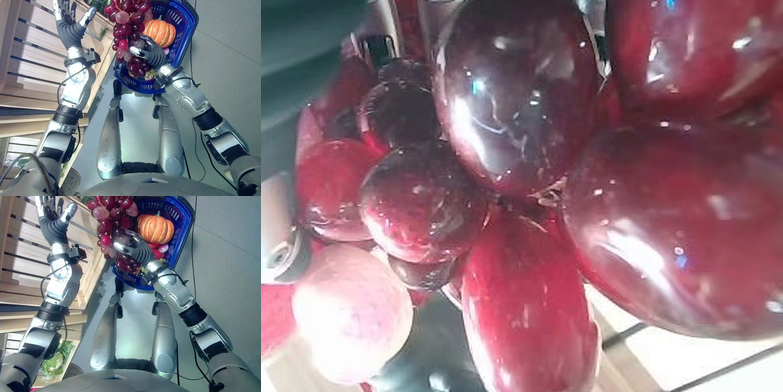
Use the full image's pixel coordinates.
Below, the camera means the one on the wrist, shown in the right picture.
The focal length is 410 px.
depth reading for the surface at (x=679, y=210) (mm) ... 70
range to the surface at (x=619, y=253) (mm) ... 77
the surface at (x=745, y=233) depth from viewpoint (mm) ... 67
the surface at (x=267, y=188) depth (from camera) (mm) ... 77
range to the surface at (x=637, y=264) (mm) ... 76
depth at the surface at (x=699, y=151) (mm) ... 70
